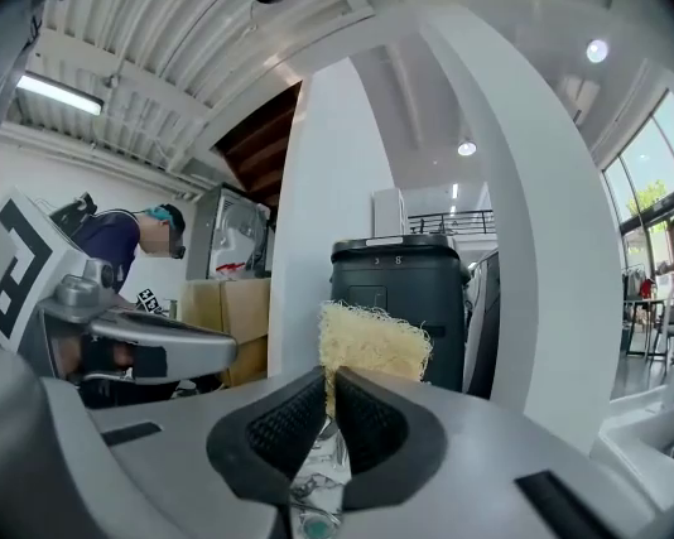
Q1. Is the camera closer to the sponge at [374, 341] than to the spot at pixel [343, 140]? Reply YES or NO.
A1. YES.

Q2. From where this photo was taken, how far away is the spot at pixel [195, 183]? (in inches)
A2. Around 95.2 in.

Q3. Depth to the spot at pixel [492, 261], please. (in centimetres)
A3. Around 76.1 cm.

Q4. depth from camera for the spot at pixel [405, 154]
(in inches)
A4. Around 155.5 in.

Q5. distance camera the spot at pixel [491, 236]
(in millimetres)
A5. Around 4284 mm.

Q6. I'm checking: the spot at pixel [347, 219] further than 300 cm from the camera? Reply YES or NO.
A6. NO.

